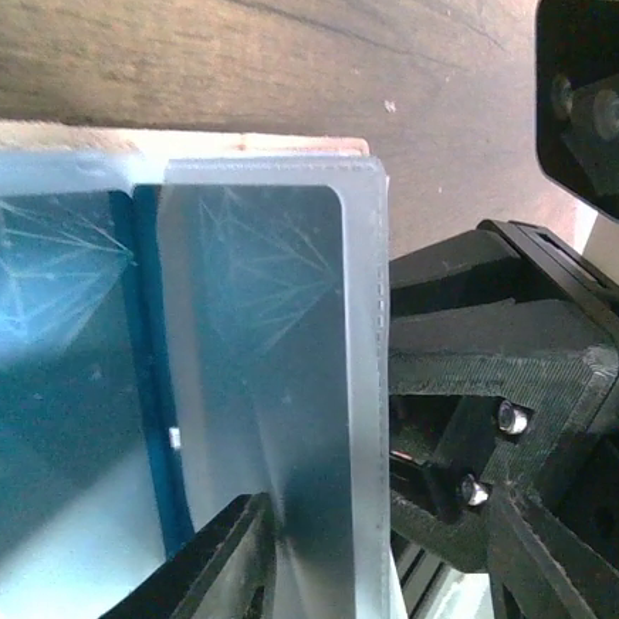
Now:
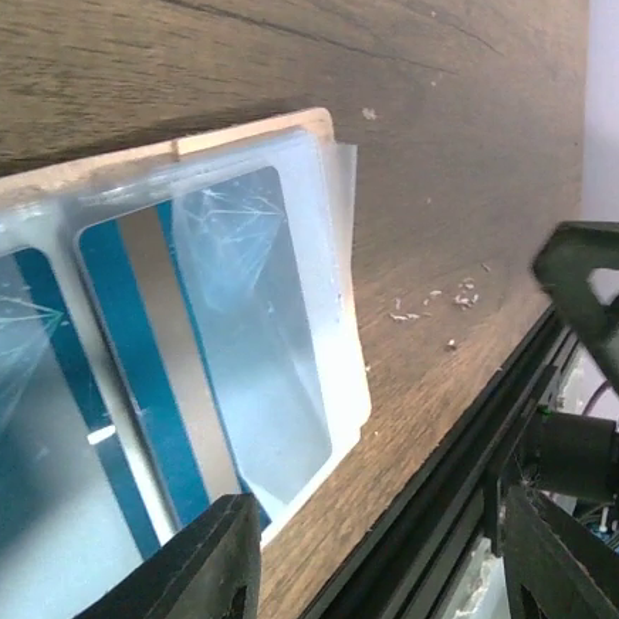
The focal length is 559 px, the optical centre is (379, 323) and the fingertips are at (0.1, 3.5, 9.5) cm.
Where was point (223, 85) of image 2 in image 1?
[267, 76]
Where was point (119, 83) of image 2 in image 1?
[185, 71]
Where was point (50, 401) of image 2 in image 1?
[110, 330]
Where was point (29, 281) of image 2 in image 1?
[114, 218]
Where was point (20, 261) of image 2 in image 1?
[111, 200]
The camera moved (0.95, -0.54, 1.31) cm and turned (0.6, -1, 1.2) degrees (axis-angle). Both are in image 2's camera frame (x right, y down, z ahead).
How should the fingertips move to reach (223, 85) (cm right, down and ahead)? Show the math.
In image 1: (267, 76)
Lens distortion: small
With the camera's turn undone = (267, 76) rotated by (-0.6, 1, -1.2) degrees = (273, 86)
Parallax in x = 273 - 223 = 50 px
Pixels from centre = 273 - 379 = -106 px
Depth = (focal length * move right - pixels from centre * move ahead) / parallax = (559 * 0.95 - (-106) * 1.31) / 50 = (531.05 - (-138.86)) / 50 = 669.91 / 50 = 13.4 cm
Right of the camera = (x - centre x) * depth / focal length = (223 - 379) * 13.4 / 559 = -3.7 cm
Down from the camera = (y - centre y) * depth / focal length = (85 - 323) * 13.4 / 559 = -5.7 cm
From the fingertips = (right, down, depth) - fingertips = (-3.7, -5.7, 13.4) - (0.1, 3.5, 9.5) = (-3.8, -9.2, 3.9) cm
Would closing now pinch that exact spot? no
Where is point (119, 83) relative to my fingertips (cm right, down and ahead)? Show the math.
In image 1: (185, 71)
Lens distortion: small
With the camera's turn undone = (185, 71) rotated by (-0.6, 1, -1.2) degrees = (192, 83)
Parallax in x = 192 - 119 = 73 px
Pixels from centre = 192 - 379 = -187 px
Depth = (focal length * move right - pixels from centre * move ahead) / parallax = (559 * 0.95 - (-187) * 1.31) / 73 = (531.05 - (-244.97)) / 73 = 776.02 / 73 = 10.6 cm
Right of the camera = (x - centre x) * depth / focal length = (119 - 379) * 10.6 / 559 = -4.9 cm
Down from the camera = (y - centre y) * depth / focal length = (83 - 323) * 10.6 / 559 = -4.6 cm
From the fingertips = (right, down, depth) - fingertips = (-4.9, -4.6, 10.6) - (0.1, 3.5, 9.5) = (-5.0, -8.1, 1.1) cm
Would closing now pinch that exact spot? no
